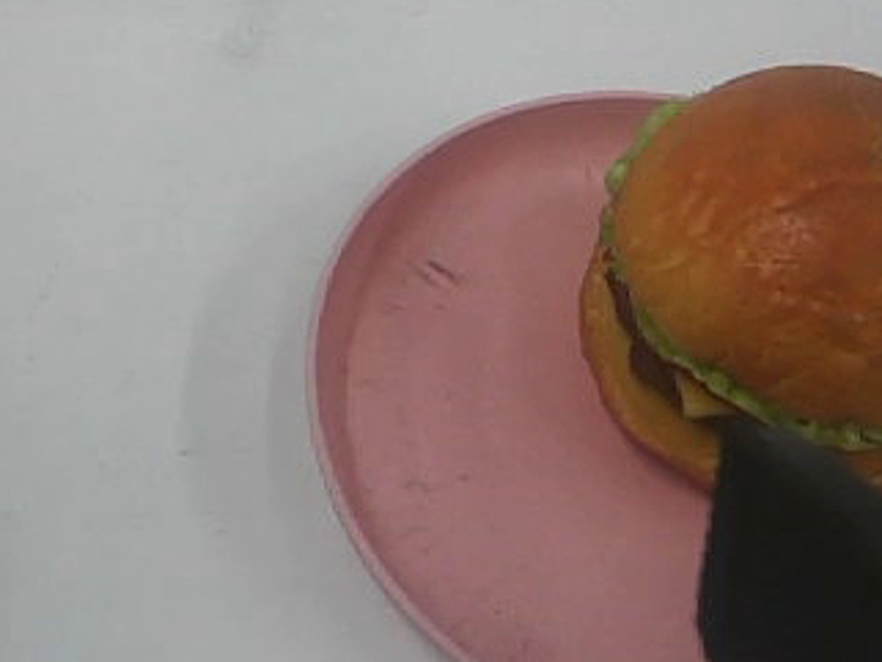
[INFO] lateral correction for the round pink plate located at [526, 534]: Right.
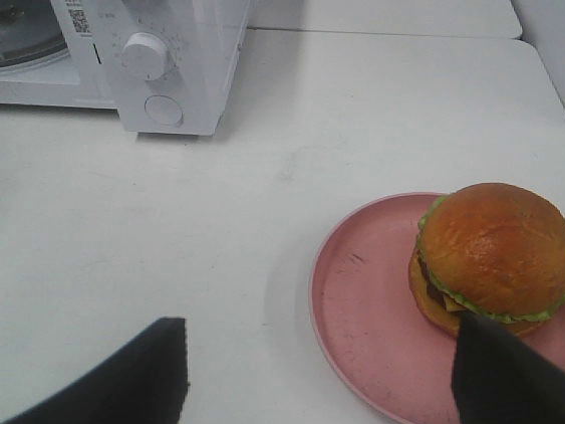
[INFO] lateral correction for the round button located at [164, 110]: Left.
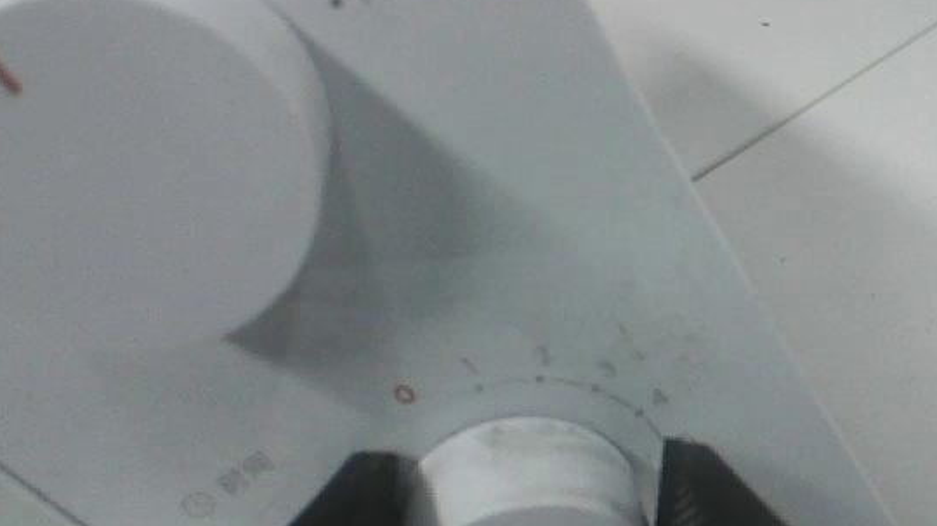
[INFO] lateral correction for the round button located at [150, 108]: Left.
